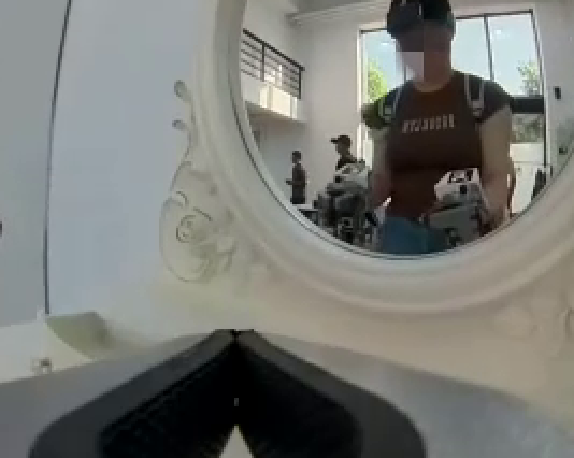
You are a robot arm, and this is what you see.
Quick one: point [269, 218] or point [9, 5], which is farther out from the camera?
point [9, 5]

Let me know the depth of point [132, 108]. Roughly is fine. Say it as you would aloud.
twenty-three inches

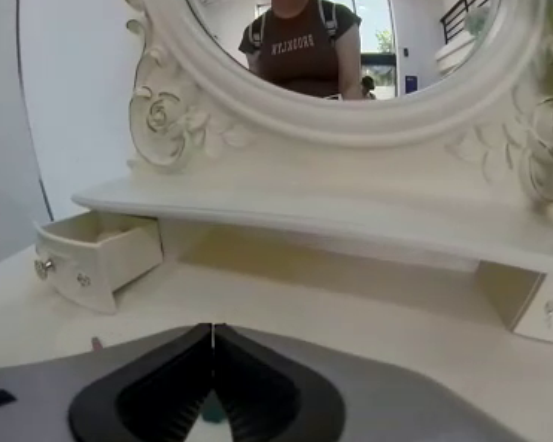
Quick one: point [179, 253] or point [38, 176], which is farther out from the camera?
point [38, 176]

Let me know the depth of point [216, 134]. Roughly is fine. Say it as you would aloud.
eleven inches

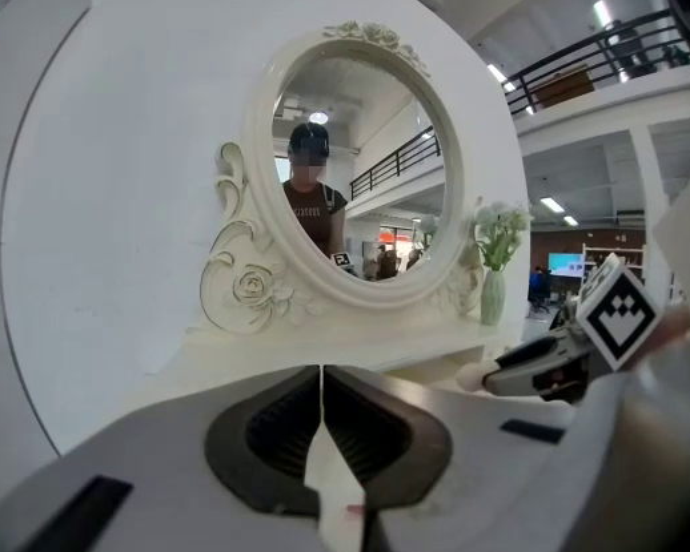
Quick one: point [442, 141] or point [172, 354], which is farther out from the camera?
point [442, 141]

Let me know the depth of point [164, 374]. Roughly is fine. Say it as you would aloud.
seven inches

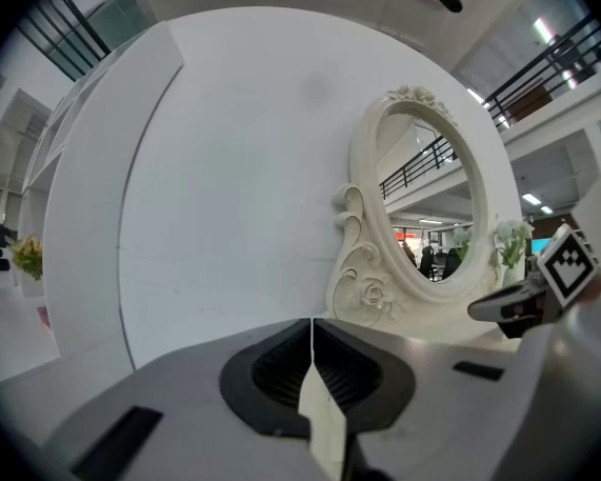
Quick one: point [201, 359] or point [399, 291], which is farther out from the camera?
point [399, 291]

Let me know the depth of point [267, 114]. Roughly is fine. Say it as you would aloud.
fifteen inches

